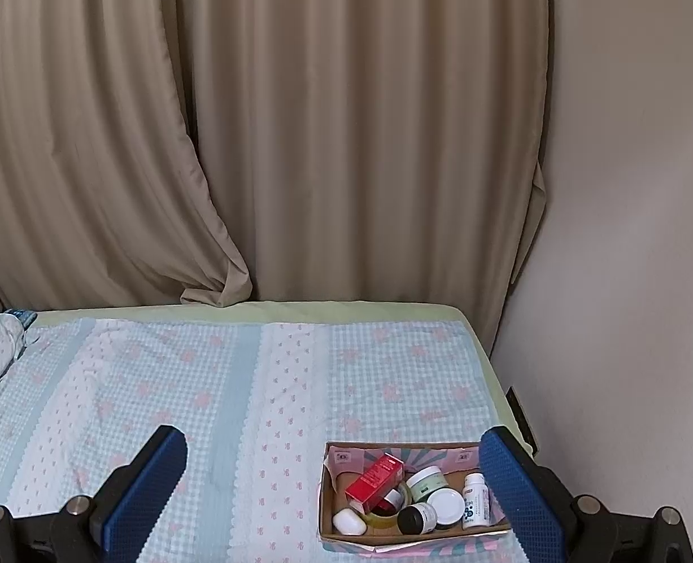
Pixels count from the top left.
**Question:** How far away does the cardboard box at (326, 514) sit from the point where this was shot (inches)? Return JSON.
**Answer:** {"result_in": 17.3}

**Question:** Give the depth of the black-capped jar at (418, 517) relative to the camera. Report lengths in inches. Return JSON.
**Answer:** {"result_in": 16.6}

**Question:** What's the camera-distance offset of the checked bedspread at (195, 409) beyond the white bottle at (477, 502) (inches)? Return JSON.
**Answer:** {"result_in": 8.3}

